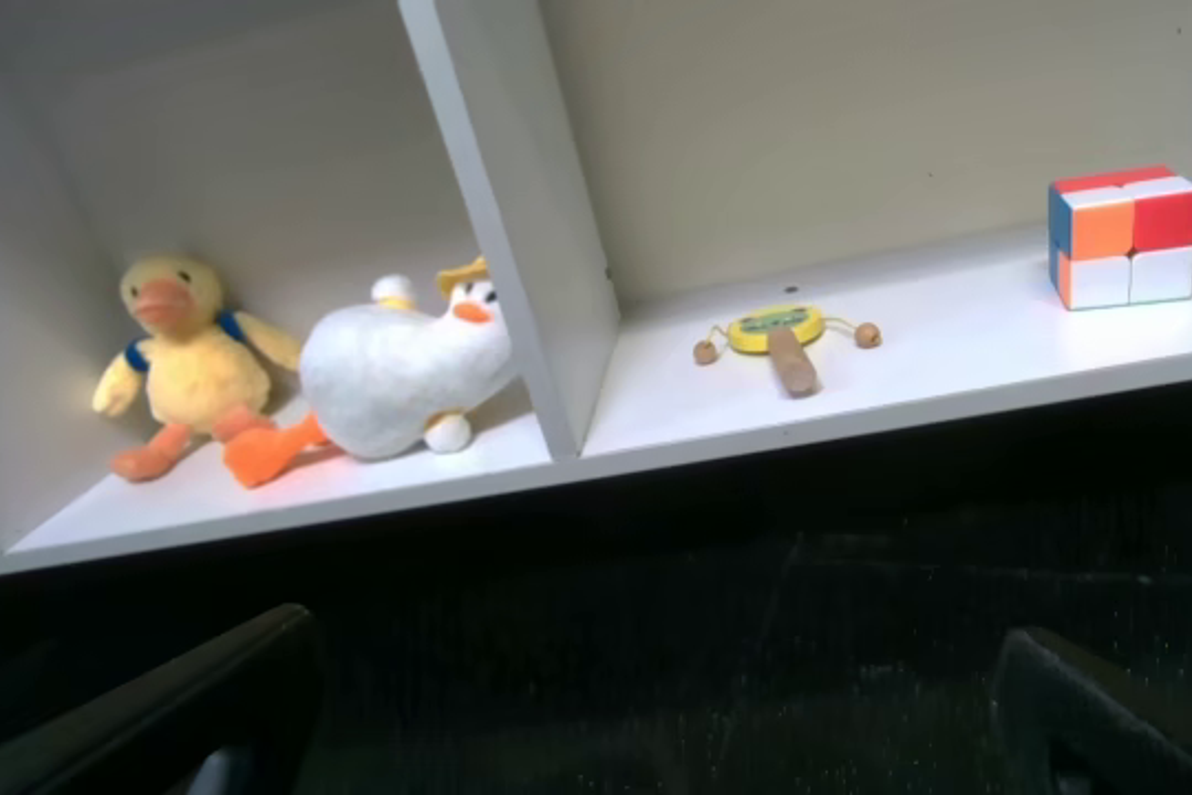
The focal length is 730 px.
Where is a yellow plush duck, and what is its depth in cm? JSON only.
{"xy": [193, 363], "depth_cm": 41.8}
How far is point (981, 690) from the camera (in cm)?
27.8
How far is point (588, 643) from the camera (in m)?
0.347
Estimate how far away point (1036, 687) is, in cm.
9.0
